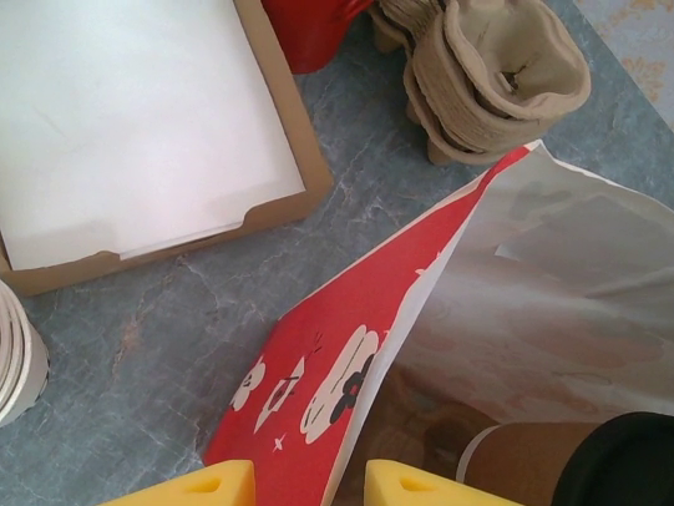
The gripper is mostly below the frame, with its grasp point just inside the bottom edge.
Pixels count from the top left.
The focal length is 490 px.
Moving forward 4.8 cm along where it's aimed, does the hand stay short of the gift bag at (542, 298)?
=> Yes
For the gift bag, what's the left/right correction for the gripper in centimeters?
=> It's 8.9 cm to the right.
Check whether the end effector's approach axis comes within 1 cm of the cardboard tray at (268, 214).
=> No
